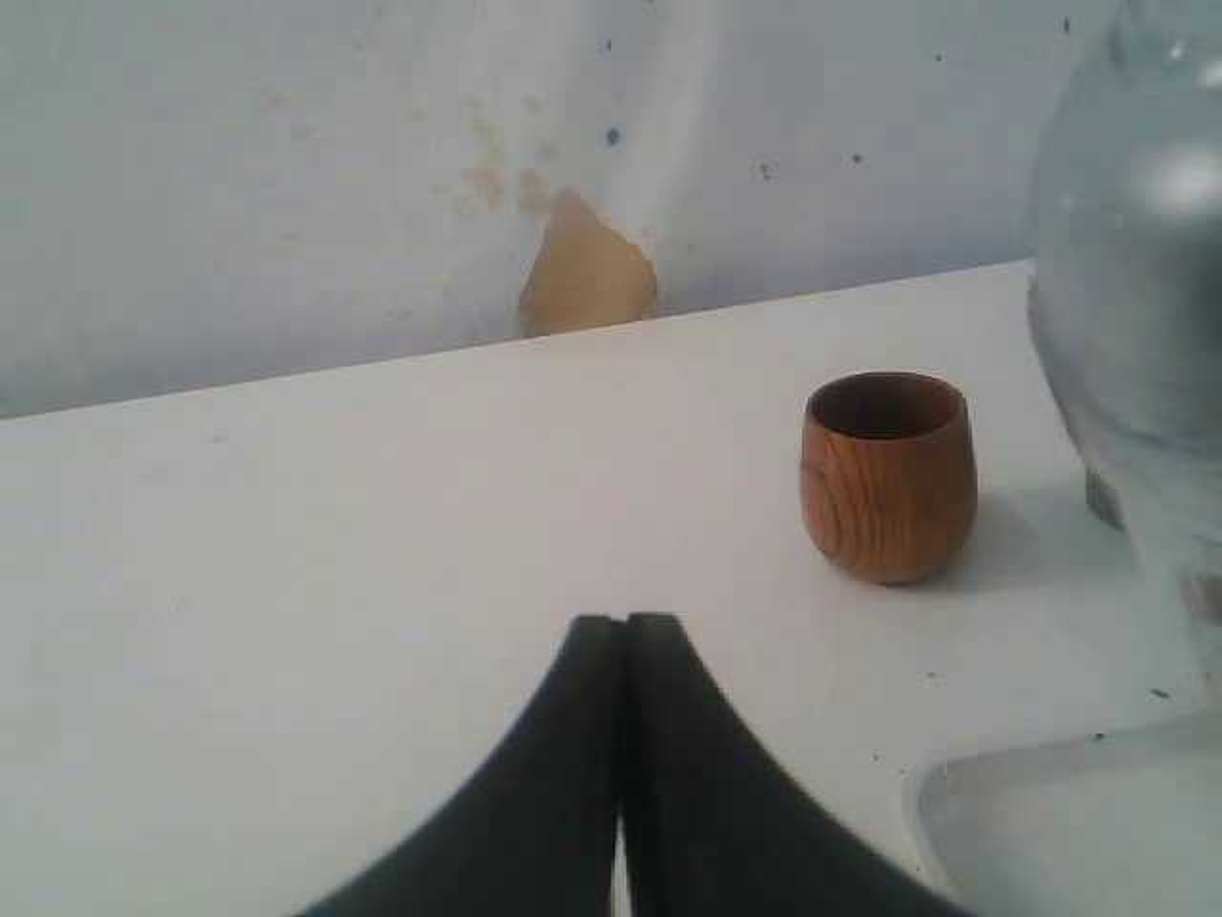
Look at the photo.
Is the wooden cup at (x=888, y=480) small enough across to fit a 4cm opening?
nope
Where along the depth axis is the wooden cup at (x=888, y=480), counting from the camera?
37.8cm
